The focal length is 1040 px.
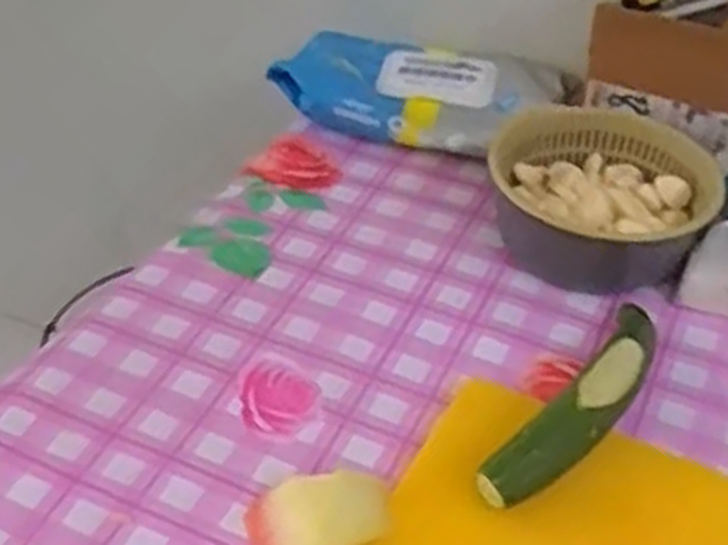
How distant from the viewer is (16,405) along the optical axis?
25.01 inches

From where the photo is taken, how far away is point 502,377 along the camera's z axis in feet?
2.213

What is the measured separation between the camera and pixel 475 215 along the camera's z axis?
80.6 cm

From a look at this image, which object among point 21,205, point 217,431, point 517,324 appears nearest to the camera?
point 217,431

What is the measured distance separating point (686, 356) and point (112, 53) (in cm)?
103.2

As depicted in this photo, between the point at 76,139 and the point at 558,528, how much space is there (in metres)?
1.161

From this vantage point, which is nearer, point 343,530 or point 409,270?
point 343,530

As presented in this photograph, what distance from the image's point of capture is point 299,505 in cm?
57.7

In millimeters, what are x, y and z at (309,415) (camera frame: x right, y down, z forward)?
(-33, 88, 639)

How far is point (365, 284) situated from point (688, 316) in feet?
0.732

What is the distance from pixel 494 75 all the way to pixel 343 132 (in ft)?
0.452

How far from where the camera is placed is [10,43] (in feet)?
4.692

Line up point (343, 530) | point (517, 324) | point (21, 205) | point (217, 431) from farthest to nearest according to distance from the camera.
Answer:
point (21, 205) > point (517, 324) > point (217, 431) > point (343, 530)

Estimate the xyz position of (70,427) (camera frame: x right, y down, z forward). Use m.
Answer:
(-0.180, 0.095, 0.630)

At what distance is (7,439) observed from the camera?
614mm

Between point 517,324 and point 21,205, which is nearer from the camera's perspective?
point 517,324

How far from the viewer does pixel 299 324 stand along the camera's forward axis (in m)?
0.703

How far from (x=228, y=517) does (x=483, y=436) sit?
0.510 ft

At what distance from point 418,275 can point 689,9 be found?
0.886 feet

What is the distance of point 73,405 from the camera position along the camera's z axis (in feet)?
2.116

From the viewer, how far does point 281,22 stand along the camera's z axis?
157.9 cm

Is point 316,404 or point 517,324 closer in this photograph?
point 316,404

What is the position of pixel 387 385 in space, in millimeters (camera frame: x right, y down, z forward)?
(15, 72, 663)
